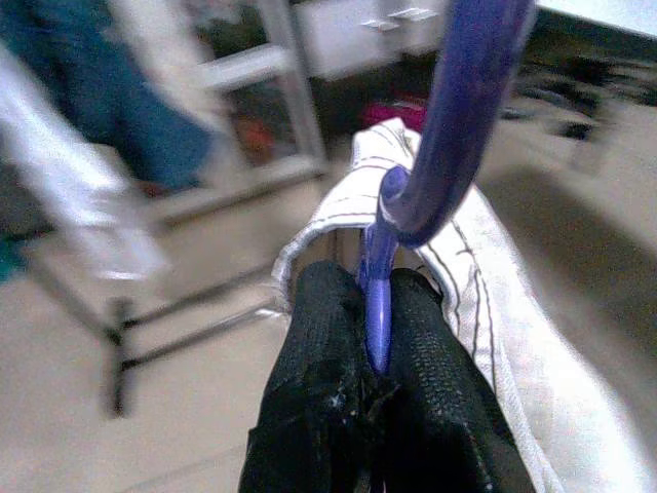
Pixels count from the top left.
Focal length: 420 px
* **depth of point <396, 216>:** 6.0 cm
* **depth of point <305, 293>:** 7.7 cm
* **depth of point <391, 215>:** 6.0 cm
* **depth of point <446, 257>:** 9.4 cm
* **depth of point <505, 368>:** 9.9 cm
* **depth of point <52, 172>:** 69.2 cm
